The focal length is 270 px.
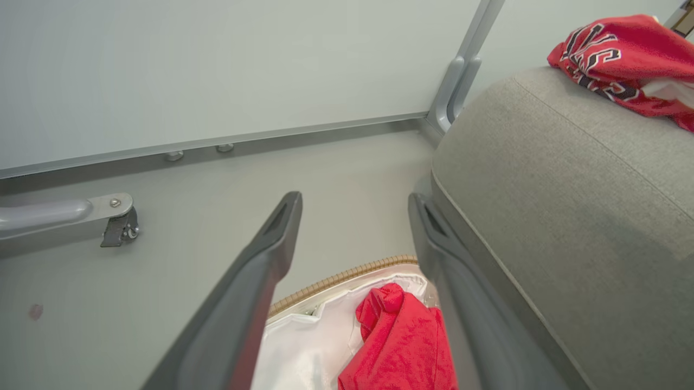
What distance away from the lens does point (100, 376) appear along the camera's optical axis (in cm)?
32.5

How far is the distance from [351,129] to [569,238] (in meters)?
0.561

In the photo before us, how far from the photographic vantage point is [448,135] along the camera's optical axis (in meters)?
0.482

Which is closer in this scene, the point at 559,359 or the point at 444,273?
the point at 444,273

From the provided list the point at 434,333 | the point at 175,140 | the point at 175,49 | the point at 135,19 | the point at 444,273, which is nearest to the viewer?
the point at 444,273

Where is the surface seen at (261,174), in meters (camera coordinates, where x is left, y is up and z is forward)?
(0.197, 0.029, 0.595)

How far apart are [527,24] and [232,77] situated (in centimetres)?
72.6

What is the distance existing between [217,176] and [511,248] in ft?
1.865

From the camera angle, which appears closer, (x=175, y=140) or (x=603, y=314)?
(x=603, y=314)

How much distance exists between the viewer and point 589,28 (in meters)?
0.340

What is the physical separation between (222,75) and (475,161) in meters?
0.450

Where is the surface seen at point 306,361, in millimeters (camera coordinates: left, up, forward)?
(53, -224, 331)

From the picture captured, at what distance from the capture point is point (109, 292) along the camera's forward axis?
391 mm

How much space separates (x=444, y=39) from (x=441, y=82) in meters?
0.118

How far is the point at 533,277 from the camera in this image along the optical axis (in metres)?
0.365

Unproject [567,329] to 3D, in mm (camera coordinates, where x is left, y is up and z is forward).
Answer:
(-290, -190, 334)

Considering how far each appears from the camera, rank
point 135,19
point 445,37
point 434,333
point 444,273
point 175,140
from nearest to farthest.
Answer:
point 444,273, point 434,333, point 135,19, point 175,140, point 445,37

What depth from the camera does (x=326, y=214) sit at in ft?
1.817

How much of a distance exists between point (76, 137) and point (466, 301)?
1.998 ft

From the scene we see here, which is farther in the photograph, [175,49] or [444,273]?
[175,49]

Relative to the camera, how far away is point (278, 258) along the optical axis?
7.8cm

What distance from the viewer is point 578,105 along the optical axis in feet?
1.084

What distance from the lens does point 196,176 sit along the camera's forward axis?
1.839ft
